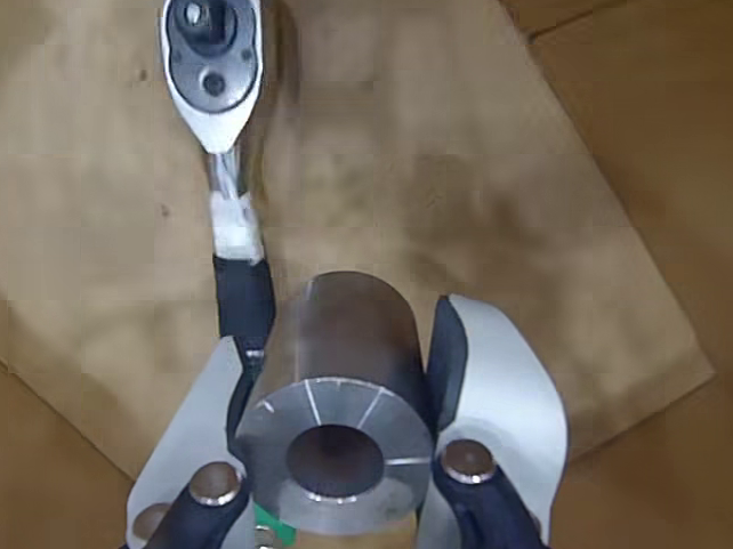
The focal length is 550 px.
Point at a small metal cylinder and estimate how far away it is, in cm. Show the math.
Pixel: (335, 442)
Endpoints: (248, 403), (428, 403)
Apparent size = 428 − 248 = 180 px
Physical size ≈ 3.0 cm
Depth = focal length × physical size / apparent size = 550 × 3.0 / 180 = 9.2 cm
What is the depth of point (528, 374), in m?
0.09
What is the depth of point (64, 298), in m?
0.20
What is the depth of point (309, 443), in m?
0.10
